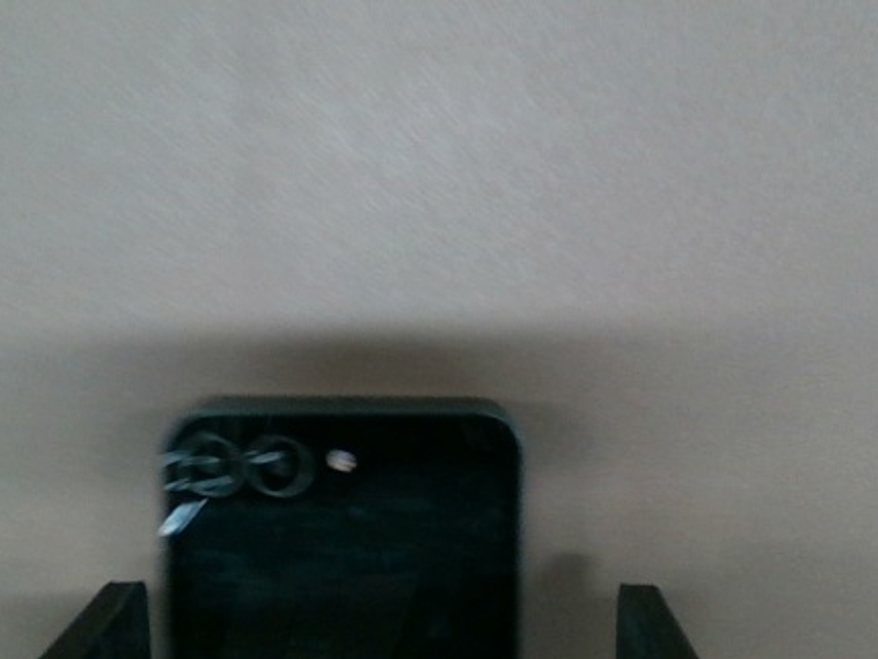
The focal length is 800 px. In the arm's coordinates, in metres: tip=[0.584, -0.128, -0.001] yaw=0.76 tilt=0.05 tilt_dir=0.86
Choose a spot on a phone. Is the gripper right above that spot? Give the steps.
Phone: at (338, 531)
Spot straight below the gripper: (384, 603)
Gap right in the picture ≈ -0.008 m
Gap up in the picture ≈ 0.022 m
Picture right, in the arm's axes = (cos(yaw), sin(yaw)) = (cos(0.76), sin(0.76)) = (0.725, 0.689)
Picture up, in the arm's axes = (-sin(yaw), cos(yaw)) = (-0.689, 0.725)
Move = gap right × picture right + gap up × picture up = -0.008 × (0.725, 0.689) + 0.022 × (-0.689, 0.725) = (-0.021, 0.010) m
New position = tip + move = (0.584, -0.128) + (-0.021, 0.010) = (0.563, -0.118) m
Distance to move = √((-0.021)² + 0.010²) = 0.023 m
Lined up (within 0.02 m)? 0.023 ≥ 0.02, so no
